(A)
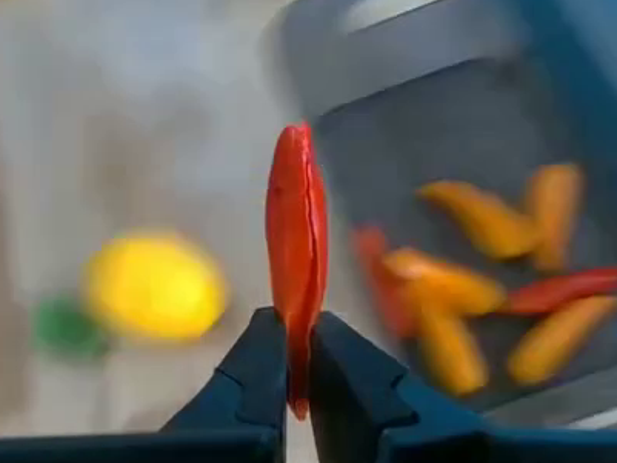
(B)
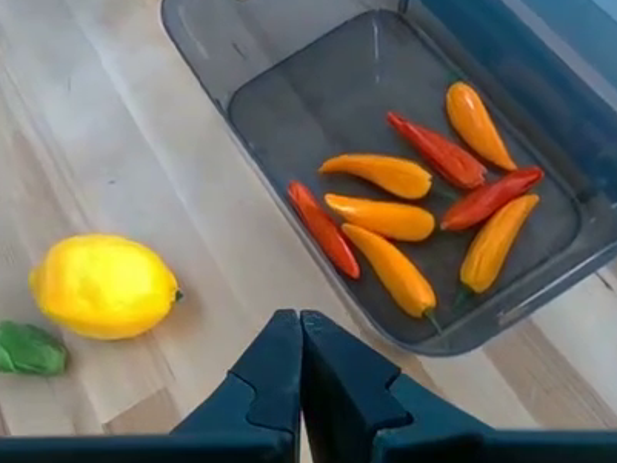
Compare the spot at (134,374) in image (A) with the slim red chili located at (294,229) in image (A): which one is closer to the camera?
slim red chili located at (294,229) in image (A)
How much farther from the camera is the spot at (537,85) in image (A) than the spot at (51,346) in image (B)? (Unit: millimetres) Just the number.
51
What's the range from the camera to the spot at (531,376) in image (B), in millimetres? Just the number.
234
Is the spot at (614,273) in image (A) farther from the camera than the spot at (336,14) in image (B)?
no
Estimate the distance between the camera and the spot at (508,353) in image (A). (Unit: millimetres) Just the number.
239
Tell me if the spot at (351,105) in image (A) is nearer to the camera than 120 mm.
no
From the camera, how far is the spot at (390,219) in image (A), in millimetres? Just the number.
264
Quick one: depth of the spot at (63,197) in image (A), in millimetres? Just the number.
279
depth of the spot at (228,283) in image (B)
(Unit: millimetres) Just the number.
255
